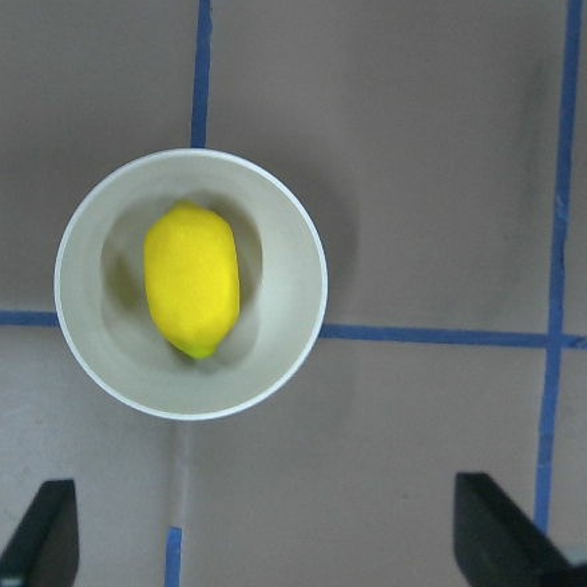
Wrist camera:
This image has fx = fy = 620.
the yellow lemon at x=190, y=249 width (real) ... 5 cm.
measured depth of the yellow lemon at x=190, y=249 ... 35 cm.
